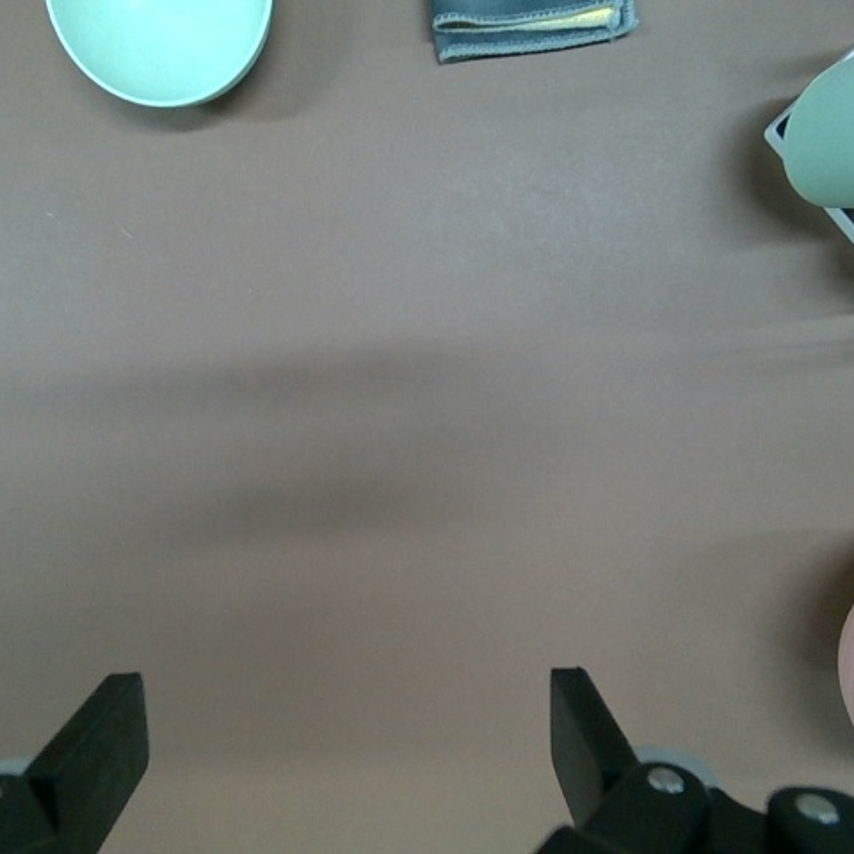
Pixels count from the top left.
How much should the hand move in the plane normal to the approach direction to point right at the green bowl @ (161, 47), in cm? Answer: 13.8 cm left; 27.3 cm up
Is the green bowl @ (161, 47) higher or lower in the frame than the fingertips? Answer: higher
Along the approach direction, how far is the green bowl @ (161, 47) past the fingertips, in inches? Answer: approximately 12.3 in
